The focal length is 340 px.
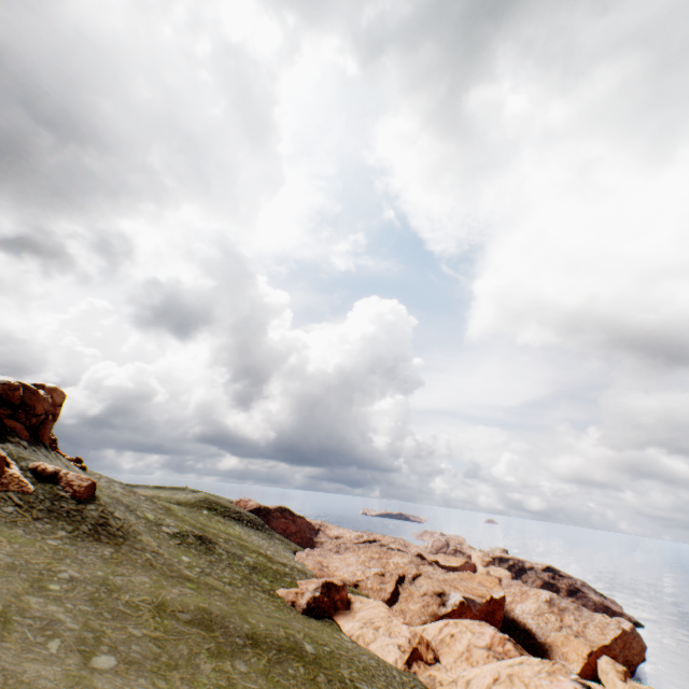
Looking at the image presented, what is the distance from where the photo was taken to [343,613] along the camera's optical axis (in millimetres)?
40062

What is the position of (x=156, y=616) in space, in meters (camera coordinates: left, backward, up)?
(10.49, -19.23, -15.18)

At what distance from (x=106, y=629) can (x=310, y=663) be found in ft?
42.3

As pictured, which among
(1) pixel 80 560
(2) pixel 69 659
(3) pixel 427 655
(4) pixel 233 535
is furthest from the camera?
(4) pixel 233 535

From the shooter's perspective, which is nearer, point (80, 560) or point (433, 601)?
point (80, 560)

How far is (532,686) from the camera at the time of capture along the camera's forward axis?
75.2 ft

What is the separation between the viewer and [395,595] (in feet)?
180

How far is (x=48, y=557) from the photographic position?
803 inches

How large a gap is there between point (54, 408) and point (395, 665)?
48.0 meters

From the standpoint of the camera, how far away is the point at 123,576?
2219cm

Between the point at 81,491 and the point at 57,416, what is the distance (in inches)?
874

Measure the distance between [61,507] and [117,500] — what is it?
8.44 metres

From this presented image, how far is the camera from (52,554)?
20.8m

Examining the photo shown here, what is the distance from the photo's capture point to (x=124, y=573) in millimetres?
22734

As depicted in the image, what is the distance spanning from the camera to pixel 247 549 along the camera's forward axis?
49281 millimetres

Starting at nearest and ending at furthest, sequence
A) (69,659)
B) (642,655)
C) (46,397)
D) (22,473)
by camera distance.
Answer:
(69,659)
(22,473)
(46,397)
(642,655)

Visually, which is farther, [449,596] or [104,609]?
[449,596]

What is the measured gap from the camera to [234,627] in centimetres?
2206

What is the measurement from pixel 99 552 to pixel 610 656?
7803 centimetres

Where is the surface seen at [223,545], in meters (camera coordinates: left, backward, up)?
(15.96, -45.41, -26.46)

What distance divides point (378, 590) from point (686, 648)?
78.3 metres

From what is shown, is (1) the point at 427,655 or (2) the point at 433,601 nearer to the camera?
(1) the point at 427,655

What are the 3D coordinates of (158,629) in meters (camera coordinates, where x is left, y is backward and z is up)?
(9.80, -18.19, -15.03)
